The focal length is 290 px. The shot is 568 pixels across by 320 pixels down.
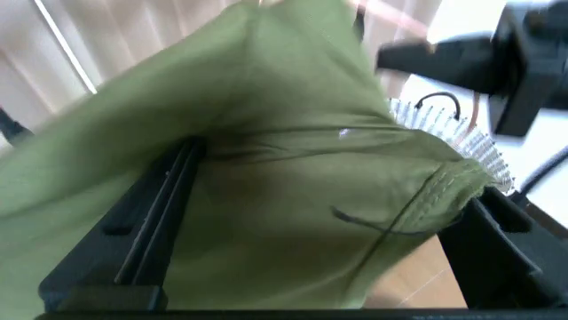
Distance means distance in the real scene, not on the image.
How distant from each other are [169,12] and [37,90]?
14.24 inches

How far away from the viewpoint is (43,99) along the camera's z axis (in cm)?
70.4

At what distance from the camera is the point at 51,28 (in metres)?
0.60

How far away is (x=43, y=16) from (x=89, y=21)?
7.8cm

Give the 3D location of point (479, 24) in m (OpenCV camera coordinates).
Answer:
(0.791, -0.533, 1.133)

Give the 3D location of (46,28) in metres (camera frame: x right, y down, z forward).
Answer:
(-0.487, -0.272, 0.602)

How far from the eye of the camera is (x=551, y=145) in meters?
1.05

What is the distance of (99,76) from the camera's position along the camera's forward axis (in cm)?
72.2

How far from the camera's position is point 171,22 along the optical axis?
735 millimetres

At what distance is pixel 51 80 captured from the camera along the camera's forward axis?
26.69 inches

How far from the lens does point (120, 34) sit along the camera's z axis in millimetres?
689

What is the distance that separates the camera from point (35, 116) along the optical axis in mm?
720

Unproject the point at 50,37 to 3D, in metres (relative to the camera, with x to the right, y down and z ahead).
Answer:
(-0.491, -0.259, 0.616)

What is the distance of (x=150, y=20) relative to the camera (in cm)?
69.6

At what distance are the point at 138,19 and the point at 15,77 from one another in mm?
301
